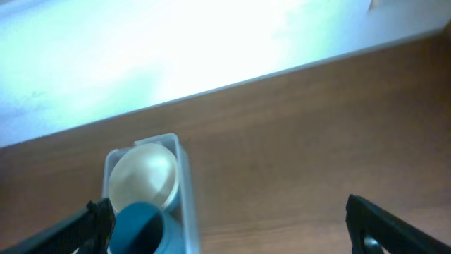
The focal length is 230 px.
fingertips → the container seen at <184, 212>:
379 mm
